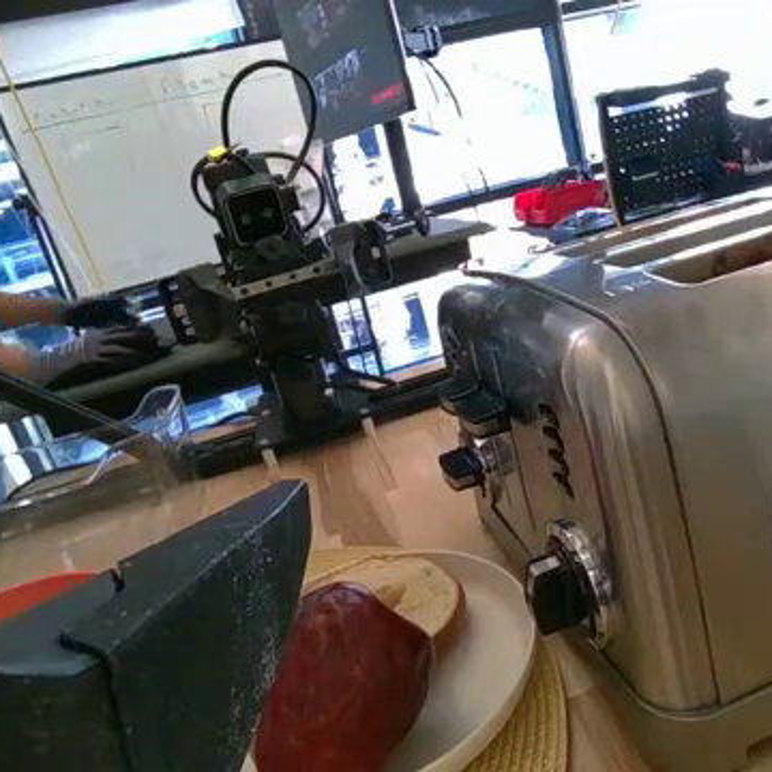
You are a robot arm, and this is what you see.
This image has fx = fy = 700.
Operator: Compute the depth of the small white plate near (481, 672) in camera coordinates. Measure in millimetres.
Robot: The camera is separated from the small white plate near (481, 672) by 349 mm.
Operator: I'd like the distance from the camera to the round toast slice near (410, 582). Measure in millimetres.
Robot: Along the camera's viewing axis, the round toast slice near (410, 582) is 411 mm out.
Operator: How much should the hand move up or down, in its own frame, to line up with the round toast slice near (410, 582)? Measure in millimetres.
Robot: Seen from the wrist camera, the round toast slice near (410, 582) sits off the gripper axis vertically, at 196 mm down.
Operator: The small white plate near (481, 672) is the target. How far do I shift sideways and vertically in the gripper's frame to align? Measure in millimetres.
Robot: The alignment correction needed for the small white plate near (481, 672) in the gripper's own frame is 13 mm left and 201 mm down.
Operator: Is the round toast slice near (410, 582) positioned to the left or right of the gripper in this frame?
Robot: To reach the round toast slice near (410, 582), the hand has to go left.
